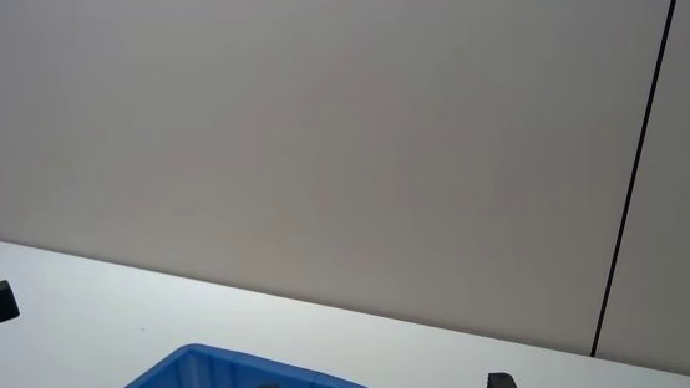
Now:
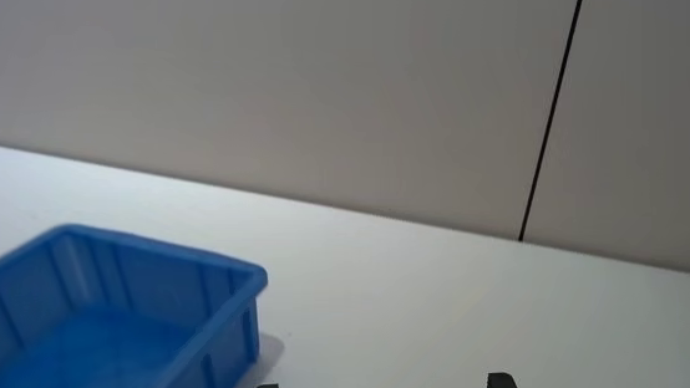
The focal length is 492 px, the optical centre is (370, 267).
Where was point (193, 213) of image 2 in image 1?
[282, 327]
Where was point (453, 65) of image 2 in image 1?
[525, 199]
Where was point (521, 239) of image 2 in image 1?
[593, 355]
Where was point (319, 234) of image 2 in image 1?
[400, 349]
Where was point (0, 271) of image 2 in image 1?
out of view
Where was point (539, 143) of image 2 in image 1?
[608, 266]
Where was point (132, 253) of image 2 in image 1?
[249, 372]
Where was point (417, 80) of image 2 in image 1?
[491, 211]
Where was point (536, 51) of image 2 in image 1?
[601, 187]
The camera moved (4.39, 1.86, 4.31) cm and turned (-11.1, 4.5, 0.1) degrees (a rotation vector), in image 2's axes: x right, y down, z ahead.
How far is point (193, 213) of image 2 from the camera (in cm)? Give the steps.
Same point in image 1: (282, 327)
Lens distortion: small
Corrected for the turn = (282, 327) rotated by (11.1, -4.5, -0.1) degrees = (242, 232)
Parallax in x = 242 - 193 = 49 px
Pixels from centre = 242 - 370 = -128 px
Depth = (focal length * move right - pixels from centre * move ahead) / parallax = (492 * 4.39 - (-128) * 4.31) / 49 = (2159.88 - (-551.68)) / 49 = 2711.56 / 49 = 55.3 cm
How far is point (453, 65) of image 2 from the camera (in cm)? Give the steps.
Same point in image 1: (525, 199)
Lens distortion: small
Corrected for the turn = (525, 199) rotated by (11.1, -4.5, -0.1) degrees = (489, 100)
Parallax in x = 489 - 453 = 36 px
Pixels from centre = 489 - 370 = 119 px
Depth = (focal length * move right - pixels from centre * move ahead) / parallax = (492 * 4.39 - 119 * 4.31) / 36 = (2159.88 - 512.89) / 36 = 1646.99 / 36 = 45.7 cm
